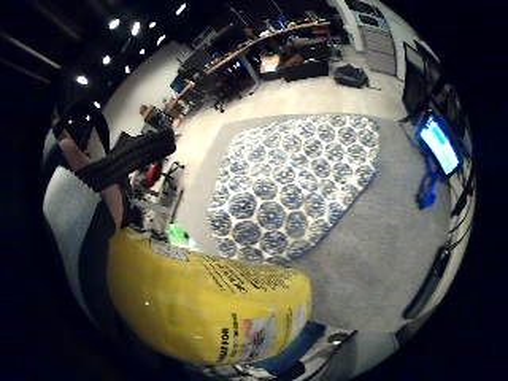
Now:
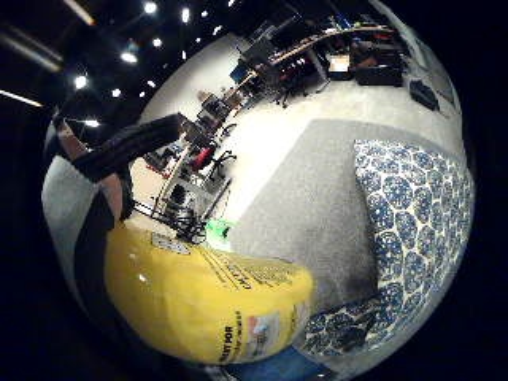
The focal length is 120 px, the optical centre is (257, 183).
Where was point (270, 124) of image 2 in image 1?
[211, 129]
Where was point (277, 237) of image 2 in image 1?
[203, 204]
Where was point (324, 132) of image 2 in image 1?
[228, 132]
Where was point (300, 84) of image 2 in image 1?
[236, 88]
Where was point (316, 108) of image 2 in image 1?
[249, 108]
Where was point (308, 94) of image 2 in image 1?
[243, 96]
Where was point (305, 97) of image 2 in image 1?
[240, 99]
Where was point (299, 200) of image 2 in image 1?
[212, 178]
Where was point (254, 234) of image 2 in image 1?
[192, 209]
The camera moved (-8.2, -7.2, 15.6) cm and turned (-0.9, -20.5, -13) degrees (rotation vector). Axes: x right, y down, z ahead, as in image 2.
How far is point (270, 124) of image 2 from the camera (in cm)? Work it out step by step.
Same point in image 1: (211, 129)
Lens distortion: small
Without the rotation = (211, 129) rotated by (0.9, 20.5, 13) degrees = (268, 126)
Shift in x = 268 - 270 = -2 px, too small to triangulate
Estimated depth ≈ 179.2 cm
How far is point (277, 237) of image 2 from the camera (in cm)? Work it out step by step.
Same point in image 1: (203, 204)
Lens distortion: small
Without the rotation = (203, 204) rotated by (0.9, 20.5, 13) degrees = (246, 193)
Shift in y = 193 - 237 = -44 px
Pixels from centre = 193 - 183 = 10 px
Depth = (focal length * move down - pixels from centre * move ahead) / shift = (120 * (-7.2) - 10 * 15.6) / (-44) = (-864 - 156) / (-44) = -1020 / (-44) = 23.2 cm
